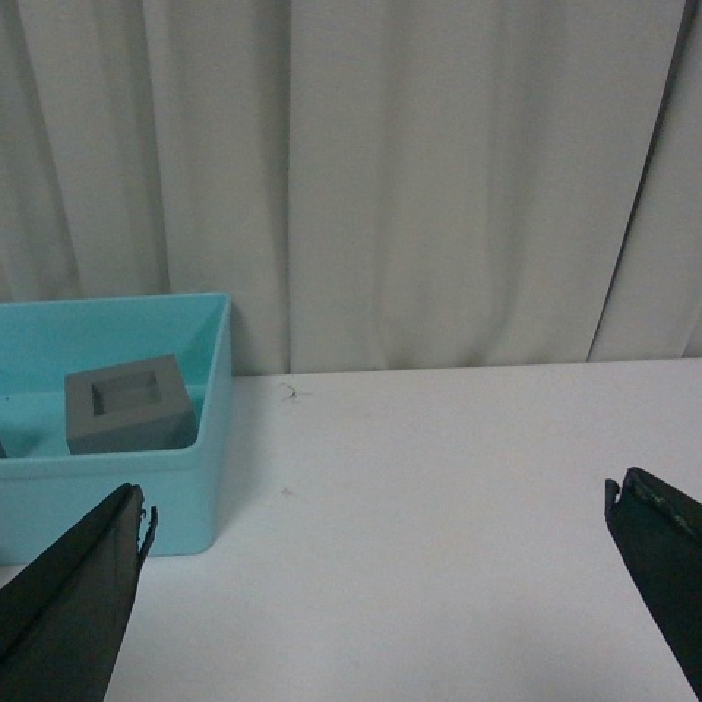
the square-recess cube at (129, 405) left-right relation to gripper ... left
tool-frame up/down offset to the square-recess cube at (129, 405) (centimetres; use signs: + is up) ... -18.8
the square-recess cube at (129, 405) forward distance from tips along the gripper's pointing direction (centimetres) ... 29.6
